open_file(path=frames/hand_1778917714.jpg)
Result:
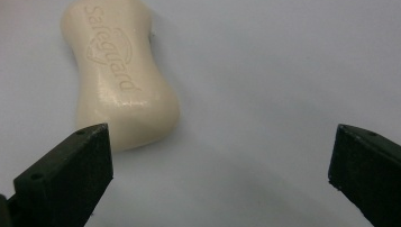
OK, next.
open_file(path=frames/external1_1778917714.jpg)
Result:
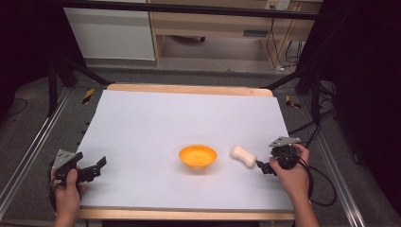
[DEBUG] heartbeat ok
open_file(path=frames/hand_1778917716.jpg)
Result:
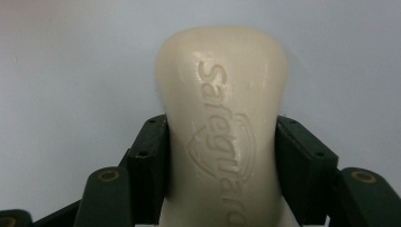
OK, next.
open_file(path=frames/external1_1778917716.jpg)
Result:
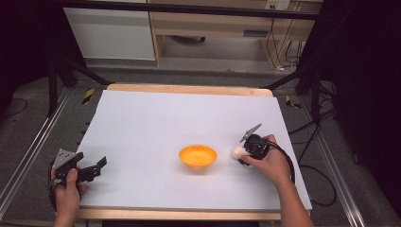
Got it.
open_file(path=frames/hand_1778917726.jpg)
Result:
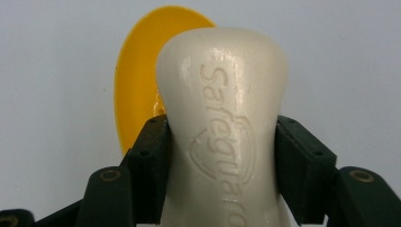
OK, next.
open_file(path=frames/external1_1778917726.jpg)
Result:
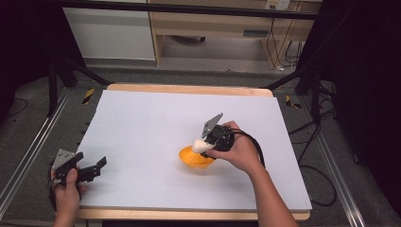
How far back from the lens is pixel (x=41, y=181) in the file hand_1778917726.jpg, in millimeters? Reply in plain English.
I'd estimate 168 mm.
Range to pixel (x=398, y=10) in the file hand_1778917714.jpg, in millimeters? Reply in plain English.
Approximately 209 mm.
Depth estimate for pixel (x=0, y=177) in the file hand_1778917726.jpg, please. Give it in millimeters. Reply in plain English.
About 167 mm from the camera.
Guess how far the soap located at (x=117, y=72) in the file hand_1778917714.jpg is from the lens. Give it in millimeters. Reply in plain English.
119 mm, roughly.
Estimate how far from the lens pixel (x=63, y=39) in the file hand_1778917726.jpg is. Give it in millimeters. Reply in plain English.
Its depth is about 196 mm.
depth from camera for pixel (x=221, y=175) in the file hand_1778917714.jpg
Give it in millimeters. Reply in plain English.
137 mm.
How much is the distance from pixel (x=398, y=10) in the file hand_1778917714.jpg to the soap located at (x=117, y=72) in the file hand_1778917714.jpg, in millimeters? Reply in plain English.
Close to 236 mm.
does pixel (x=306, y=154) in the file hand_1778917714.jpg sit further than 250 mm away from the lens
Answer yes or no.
no
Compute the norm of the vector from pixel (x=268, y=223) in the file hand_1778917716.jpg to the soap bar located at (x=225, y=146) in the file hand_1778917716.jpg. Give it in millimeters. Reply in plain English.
Somewhere around 27 mm.
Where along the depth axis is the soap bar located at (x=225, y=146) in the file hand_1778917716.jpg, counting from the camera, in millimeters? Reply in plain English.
The depth is 72 mm.
